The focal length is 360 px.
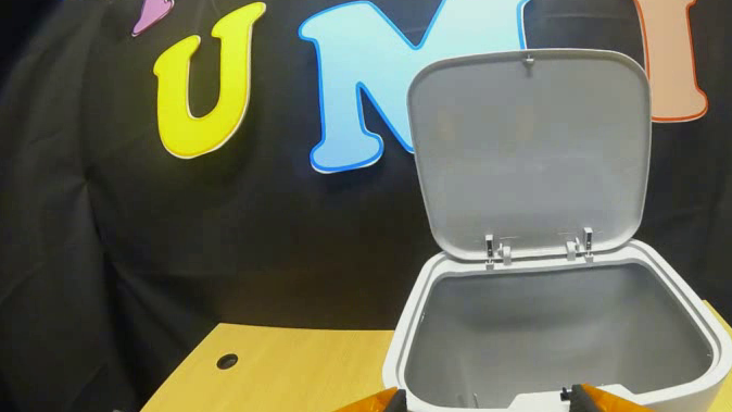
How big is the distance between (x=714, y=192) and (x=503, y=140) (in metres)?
0.42

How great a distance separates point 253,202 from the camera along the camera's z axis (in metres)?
0.56

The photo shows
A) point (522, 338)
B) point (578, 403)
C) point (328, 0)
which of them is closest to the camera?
point (578, 403)

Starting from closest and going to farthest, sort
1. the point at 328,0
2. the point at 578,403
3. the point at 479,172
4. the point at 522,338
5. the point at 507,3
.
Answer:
the point at 578,403, the point at 479,172, the point at 522,338, the point at 507,3, the point at 328,0

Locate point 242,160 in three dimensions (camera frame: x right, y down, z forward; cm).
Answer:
(-21.0, -8.7, 54.9)

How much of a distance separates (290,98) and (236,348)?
0.51 meters

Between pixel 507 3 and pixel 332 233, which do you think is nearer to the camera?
pixel 507 3

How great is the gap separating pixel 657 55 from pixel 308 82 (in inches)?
19.55

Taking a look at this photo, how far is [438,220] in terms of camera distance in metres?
0.28

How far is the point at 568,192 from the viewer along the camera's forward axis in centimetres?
23.1

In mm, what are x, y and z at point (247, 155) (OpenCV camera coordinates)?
(-201, -94, 544)

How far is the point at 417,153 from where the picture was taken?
262 millimetres

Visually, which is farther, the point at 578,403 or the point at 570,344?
the point at 570,344

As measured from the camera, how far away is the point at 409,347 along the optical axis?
187 millimetres

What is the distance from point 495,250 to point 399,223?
228 mm

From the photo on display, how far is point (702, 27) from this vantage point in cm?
26.3

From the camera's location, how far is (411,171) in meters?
0.46

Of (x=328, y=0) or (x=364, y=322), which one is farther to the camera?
(x=364, y=322)

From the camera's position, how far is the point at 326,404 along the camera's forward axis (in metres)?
0.43

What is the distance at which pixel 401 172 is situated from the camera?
18.44 inches

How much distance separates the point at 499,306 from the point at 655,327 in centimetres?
14.2

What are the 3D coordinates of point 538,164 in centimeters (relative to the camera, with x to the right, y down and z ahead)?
(12.5, -3.8, 23.3)

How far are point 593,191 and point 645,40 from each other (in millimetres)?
331
